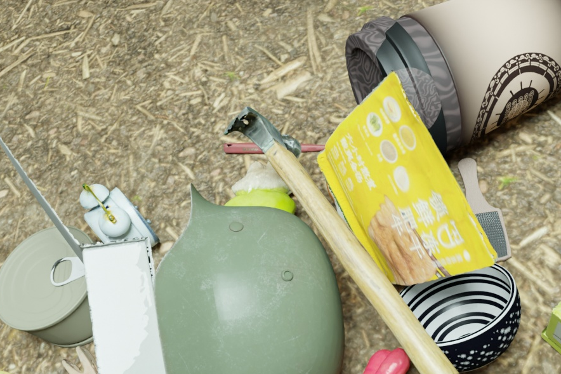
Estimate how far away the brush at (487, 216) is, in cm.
64.1
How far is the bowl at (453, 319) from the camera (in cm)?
55.1
